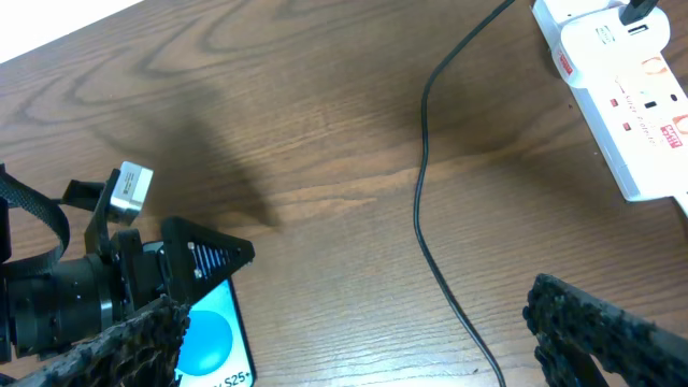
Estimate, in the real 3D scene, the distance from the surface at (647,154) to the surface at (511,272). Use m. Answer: About 0.138 metres, straight-line.
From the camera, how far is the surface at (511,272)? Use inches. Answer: Maybe 11.7 inches.
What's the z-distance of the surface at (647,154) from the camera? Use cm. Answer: About 26.9 centimetres from the camera.
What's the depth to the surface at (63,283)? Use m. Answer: The surface at (63,283) sits about 0.221 metres away.
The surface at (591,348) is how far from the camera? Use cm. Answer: 7.0 centimetres or so.
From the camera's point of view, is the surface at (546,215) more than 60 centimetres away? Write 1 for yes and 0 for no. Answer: 0
